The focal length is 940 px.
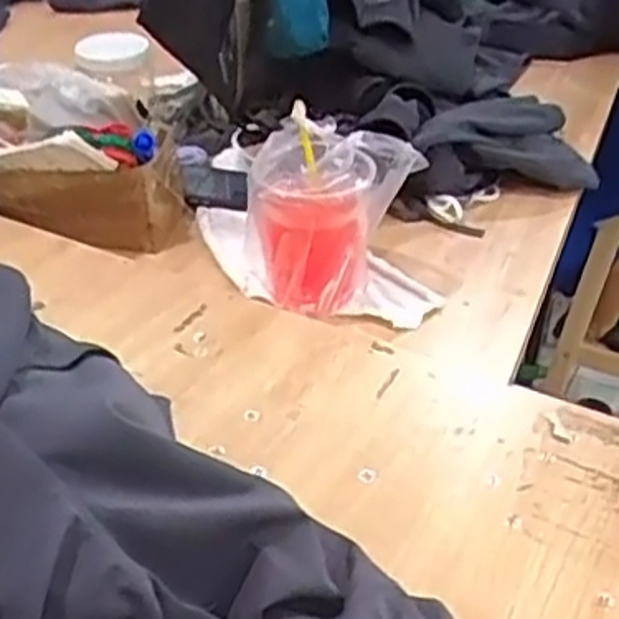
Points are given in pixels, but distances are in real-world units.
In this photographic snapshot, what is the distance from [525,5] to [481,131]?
0.435 m

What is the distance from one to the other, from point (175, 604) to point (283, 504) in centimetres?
9.4

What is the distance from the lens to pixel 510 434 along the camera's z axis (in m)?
0.699

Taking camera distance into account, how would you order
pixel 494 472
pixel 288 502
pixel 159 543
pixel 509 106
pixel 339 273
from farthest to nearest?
1. pixel 509 106
2. pixel 339 273
3. pixel 494 472
4. pixel 288 502
5. pixel 159 543

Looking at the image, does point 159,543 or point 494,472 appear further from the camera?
point 494,472

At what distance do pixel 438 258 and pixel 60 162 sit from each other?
15.47 inches

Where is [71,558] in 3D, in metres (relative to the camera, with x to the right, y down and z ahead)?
(-0.107, 0.112, 0.419)

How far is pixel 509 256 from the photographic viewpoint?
99.7 cm

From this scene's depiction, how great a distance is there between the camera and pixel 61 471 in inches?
16.87

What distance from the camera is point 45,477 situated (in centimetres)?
42.2

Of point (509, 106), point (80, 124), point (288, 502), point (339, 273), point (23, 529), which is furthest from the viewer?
point (509, 106)

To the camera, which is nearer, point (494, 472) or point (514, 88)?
point (494, 472)

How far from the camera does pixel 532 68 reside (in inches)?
51.80

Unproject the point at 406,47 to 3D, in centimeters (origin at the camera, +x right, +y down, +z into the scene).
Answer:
(12.3, -33.2, 119.6)

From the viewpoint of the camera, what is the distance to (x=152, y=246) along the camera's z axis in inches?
38.58

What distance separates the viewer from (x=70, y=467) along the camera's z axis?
43.1 cm

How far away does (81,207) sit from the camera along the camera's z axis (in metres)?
0.956

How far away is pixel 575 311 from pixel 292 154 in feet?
3.151

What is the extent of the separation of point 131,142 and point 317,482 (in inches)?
17.25

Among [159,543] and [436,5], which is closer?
[159,543]

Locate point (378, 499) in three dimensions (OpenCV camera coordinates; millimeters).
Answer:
(48, 131, 645)

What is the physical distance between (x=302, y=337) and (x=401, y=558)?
0.247m

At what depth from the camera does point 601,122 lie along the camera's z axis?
1.364m
